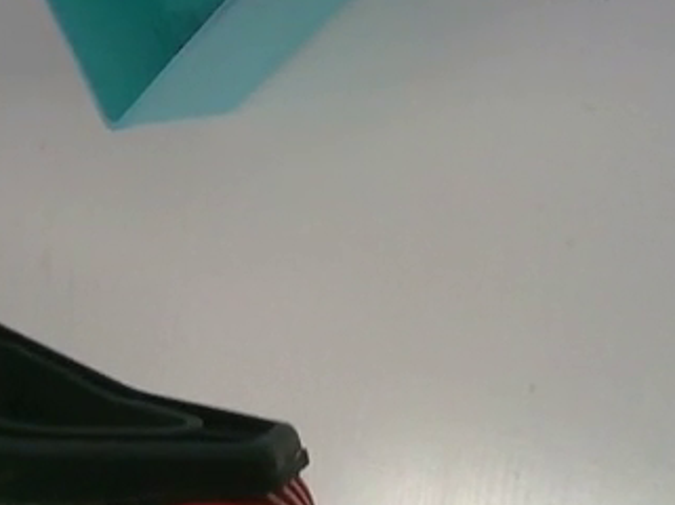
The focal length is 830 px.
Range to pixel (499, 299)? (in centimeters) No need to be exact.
I'd say 33 cm.
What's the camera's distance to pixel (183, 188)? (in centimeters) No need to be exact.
Close to 41 cm.
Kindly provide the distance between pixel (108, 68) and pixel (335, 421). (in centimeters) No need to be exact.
Just about 19 cm.
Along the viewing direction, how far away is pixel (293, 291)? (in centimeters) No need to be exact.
It's 38 cm away.
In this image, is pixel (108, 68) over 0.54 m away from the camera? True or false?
false
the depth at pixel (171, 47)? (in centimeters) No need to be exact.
About 39 cm from the camera.
